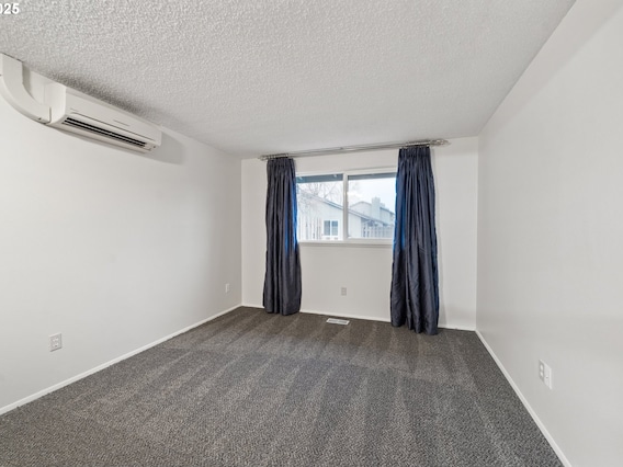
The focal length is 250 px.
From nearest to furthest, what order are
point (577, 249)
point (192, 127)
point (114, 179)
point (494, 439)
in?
point (577, 249)
point (494, 439)
point (114, 179)
point (192, 127)

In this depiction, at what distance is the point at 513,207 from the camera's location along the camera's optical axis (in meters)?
1.81

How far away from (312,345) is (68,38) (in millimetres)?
2817

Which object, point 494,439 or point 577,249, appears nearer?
point 577,249

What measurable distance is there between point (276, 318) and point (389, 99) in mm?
2802

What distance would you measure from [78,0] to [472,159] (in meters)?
3.37

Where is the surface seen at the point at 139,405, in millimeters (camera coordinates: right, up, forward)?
(-1127, -1132, 1716)

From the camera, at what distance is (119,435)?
1466 mm

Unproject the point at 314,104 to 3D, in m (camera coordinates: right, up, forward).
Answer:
(0.03, 1.08, 2.12)

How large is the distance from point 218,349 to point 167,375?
496 mm

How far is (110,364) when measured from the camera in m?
2.22

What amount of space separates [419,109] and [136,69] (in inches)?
84.8

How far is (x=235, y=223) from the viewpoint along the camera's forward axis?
376 cm

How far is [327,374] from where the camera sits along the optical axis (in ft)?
6.69

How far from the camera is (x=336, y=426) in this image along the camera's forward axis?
4.85ft

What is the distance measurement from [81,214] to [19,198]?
13.7 inches

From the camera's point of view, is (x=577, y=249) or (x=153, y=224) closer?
(x=577, y=249)

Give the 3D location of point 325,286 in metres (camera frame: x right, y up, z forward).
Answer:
(0.20, -0.73, 3.50)

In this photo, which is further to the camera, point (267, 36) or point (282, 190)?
point (282, 190)

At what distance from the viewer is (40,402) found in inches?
69.0

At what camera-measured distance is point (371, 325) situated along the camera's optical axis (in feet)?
10.1

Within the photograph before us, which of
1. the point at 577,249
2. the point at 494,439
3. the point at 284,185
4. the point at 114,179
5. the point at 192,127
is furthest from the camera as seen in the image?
the point at 284,185

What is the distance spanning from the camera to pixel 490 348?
2298mm
